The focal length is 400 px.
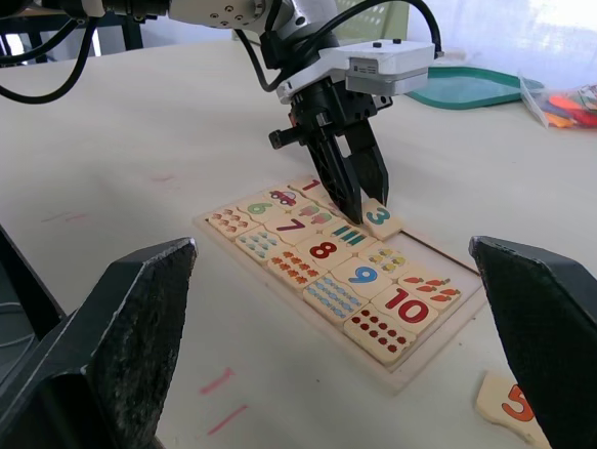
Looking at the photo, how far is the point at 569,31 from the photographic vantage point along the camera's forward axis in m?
0.713

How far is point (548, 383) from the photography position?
7.3cm

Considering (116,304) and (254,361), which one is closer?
(116,304)

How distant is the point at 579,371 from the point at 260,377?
0.167 meters

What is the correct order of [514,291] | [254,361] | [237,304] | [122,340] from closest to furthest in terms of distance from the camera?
[122,340]
[514,291]
[254,361]
[237,304]

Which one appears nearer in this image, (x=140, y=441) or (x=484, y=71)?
(x=140, y=441)

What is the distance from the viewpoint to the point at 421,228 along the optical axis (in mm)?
330

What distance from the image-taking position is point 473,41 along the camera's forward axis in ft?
2.729

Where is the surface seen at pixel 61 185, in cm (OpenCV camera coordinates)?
(-21.1, -3.5, 35.6)

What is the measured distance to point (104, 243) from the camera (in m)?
0.293

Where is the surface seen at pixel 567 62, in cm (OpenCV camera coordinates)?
(49.0, -29.5, 72.9)

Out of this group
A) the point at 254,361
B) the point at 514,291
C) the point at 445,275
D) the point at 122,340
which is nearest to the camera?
the point at 122,340

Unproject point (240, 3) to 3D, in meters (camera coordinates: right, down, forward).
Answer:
(-0.043, -0.164, 0.298)

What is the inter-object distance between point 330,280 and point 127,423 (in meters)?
0.211

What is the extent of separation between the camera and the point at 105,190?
354mm

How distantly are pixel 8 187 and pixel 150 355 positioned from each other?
364 millimetres

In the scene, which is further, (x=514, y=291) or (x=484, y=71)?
(x=484, y=71)

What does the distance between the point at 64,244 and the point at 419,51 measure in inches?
10.79

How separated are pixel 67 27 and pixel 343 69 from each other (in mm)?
212

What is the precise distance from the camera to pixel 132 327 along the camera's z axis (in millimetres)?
66

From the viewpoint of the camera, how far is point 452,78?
0.709 meters

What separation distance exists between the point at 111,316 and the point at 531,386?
7.8 centimetres

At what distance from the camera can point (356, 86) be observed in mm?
262
